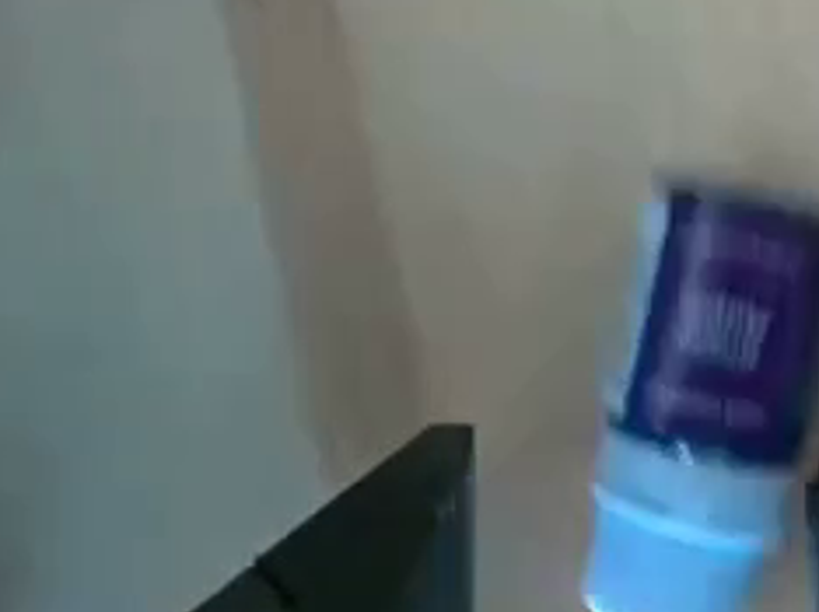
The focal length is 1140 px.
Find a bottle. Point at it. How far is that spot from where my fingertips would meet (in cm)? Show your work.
Where the fingertips would meet: pixel (653, 482), depth ~ 11.0 cm
Bottle: pixel (743, 250), depth ~ 10.0 cm
Forward = object depth - fingertip depth = 10.0 - 11.0 = -1.0 cm
Right of the fingertips ~ 0.7 cm
Down from the fingertips ~ -2.2 cm
Distance = sqrt(forward**2 + right**2 + down**2) = sqrt((-1.0)**2 + 0.7**2 + (-2.2)**2) = 2.5 cm
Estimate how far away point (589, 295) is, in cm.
11.8
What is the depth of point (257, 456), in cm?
12.5
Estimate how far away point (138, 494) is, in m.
0.127
